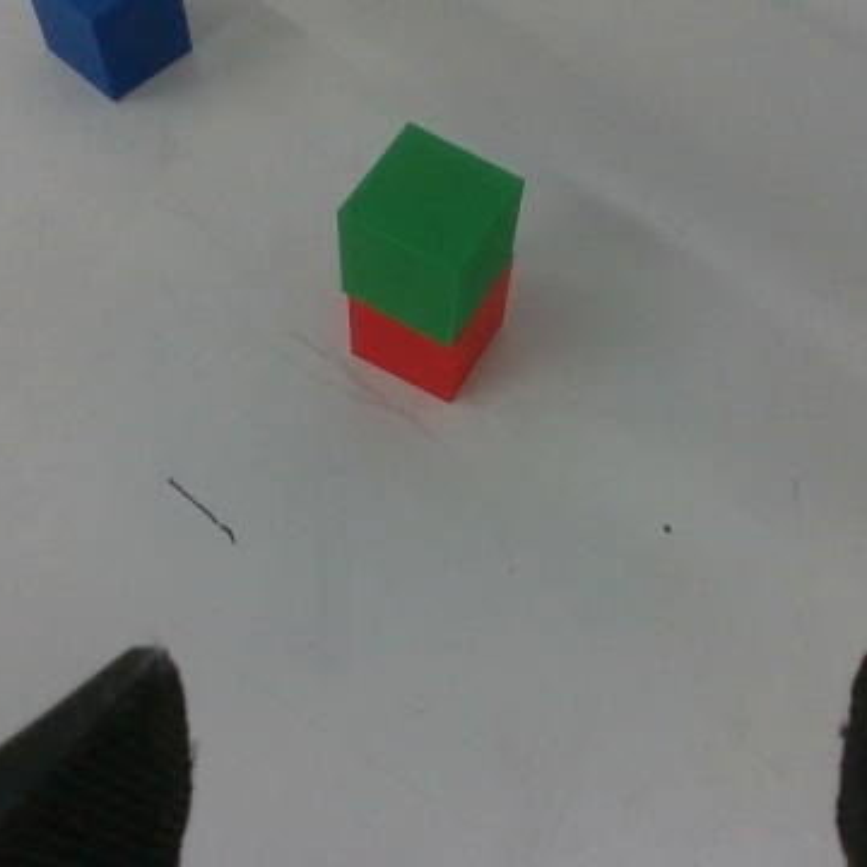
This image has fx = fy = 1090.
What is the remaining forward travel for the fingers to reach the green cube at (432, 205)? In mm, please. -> 296
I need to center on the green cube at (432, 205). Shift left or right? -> left
